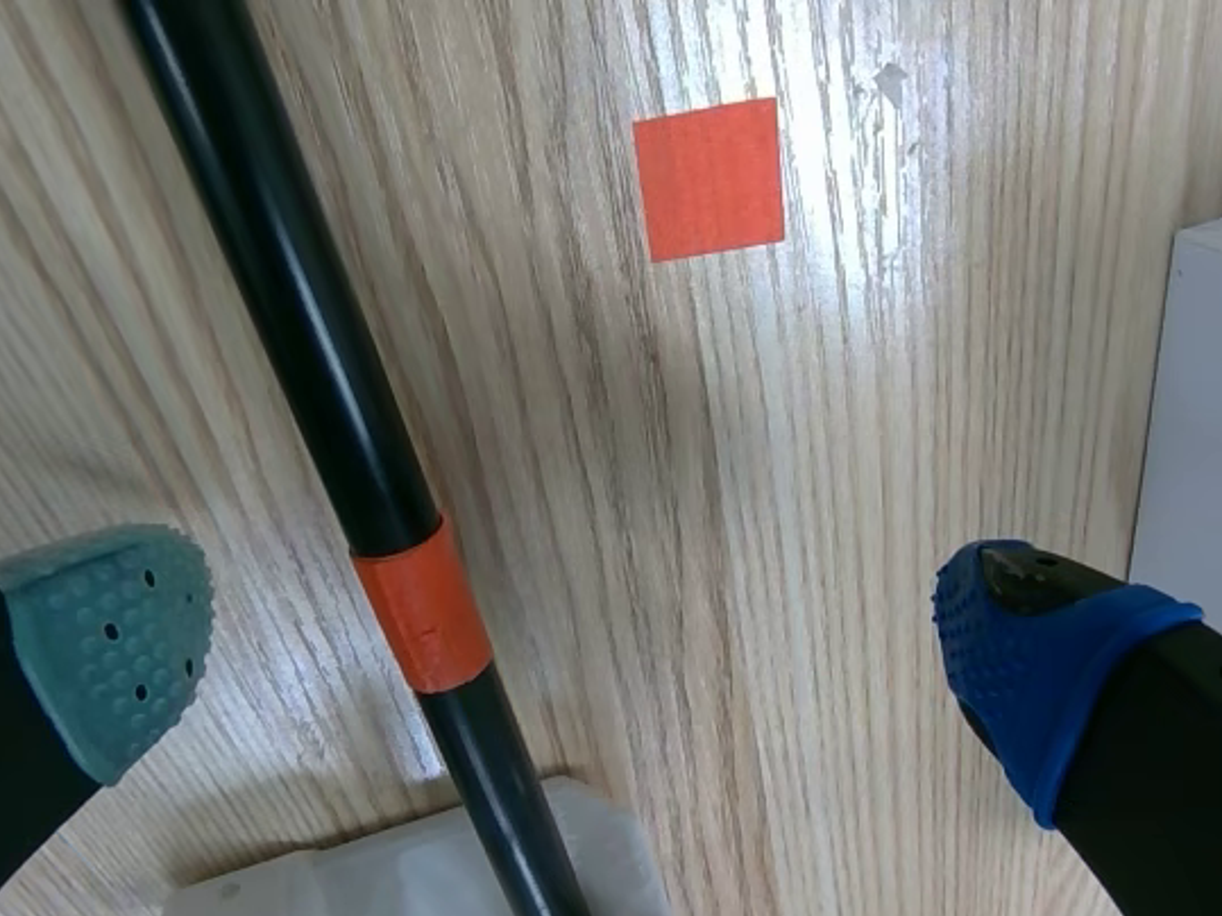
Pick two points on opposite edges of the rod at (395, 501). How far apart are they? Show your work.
Real size ~ 1.1 cm
Opposite edges: (341, 523), (429, 488)
Size in pixels = sqrt((429 - 341)**2 + (523 - 488)**2) = 95 px
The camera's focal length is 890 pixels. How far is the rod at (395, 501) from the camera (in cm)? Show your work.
Depth = focal length * real size / size in pixels = 890 * 1.1 / 95 = 10.3 cm
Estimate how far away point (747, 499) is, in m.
0.15
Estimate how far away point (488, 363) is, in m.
0.13
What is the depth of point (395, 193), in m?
0.11
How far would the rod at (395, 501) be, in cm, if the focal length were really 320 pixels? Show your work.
Depth = focal length * real size / size in pixels = 320 * 1.1 / 95 = 3.7 cm
